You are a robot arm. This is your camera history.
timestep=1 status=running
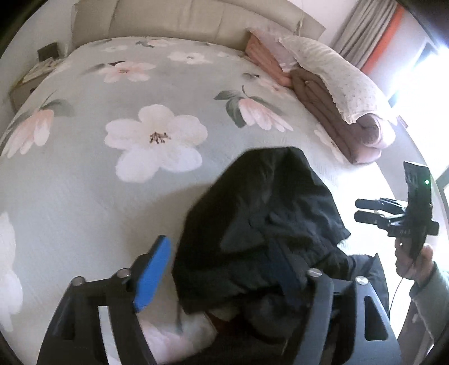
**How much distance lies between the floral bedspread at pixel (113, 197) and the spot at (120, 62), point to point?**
52.7 cm

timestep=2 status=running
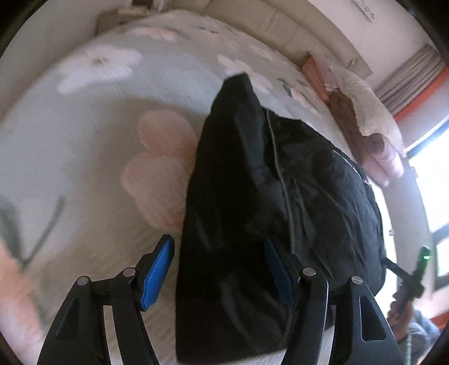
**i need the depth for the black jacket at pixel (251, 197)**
13.1 cm

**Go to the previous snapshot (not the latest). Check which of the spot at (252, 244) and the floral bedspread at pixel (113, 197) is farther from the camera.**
The floral bedspread at pixel (113, 197)

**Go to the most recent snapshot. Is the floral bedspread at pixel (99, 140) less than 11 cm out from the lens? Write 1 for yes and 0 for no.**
0

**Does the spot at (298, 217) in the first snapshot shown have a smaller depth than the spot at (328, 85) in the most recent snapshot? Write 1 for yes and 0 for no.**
1

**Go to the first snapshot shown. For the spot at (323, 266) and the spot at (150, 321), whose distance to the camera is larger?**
The spot at (323, 266)

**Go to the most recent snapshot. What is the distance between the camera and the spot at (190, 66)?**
30.0 cm

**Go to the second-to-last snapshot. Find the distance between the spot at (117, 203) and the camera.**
19.1 cm

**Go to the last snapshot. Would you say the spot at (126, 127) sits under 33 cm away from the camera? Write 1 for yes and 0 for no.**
1

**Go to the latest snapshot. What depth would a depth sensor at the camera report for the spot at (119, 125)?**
17.4 cm

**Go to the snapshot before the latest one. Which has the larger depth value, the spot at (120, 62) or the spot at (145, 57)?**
The spot at (145, 57)

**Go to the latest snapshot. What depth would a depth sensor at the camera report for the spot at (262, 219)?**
12.5 cm

